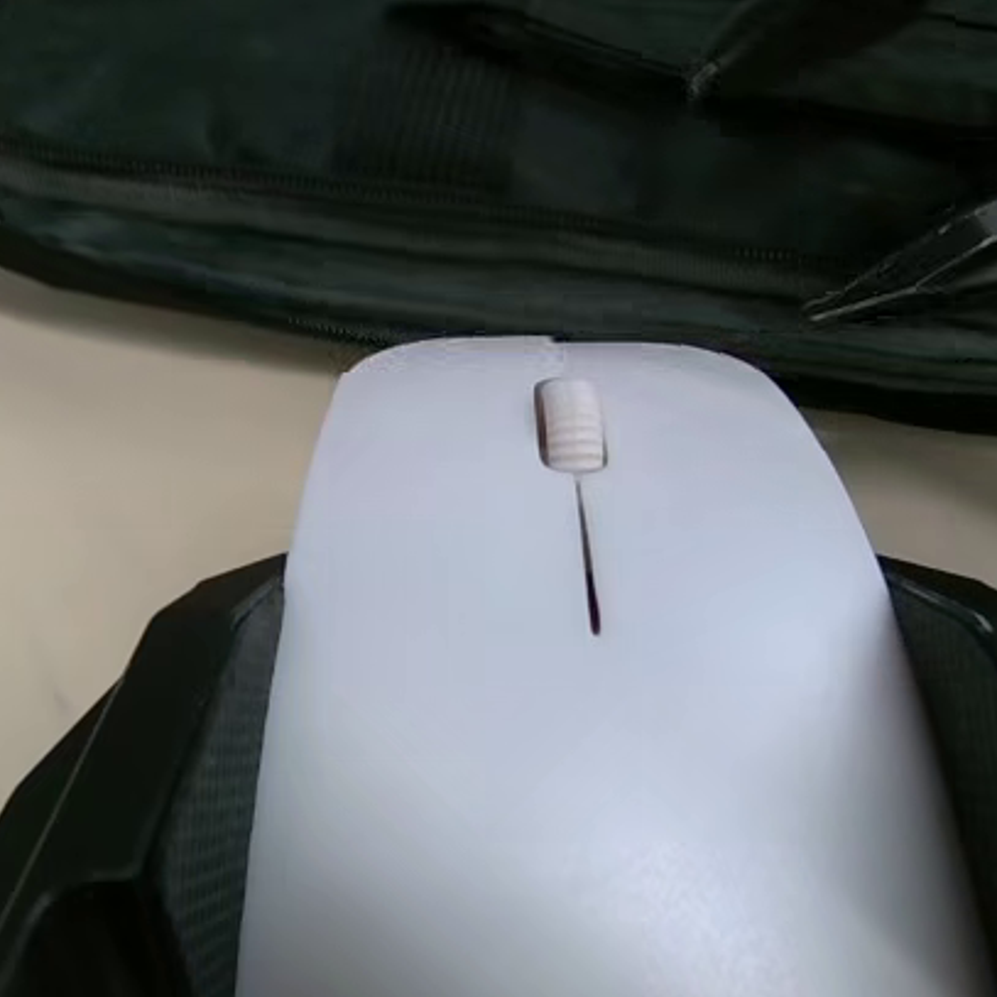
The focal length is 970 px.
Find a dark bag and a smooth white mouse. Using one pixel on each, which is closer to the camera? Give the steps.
Dark bag: at (373, 121), depth: about 20.5 cm
Smooth white mouse: at (564, 843), depth: about 6.7 cm
Comparison: 6.7 < 20.5
Closer to the camera: smooth white mouse
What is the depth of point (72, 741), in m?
0.068
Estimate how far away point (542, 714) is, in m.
0.073
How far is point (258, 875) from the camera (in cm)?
6.8
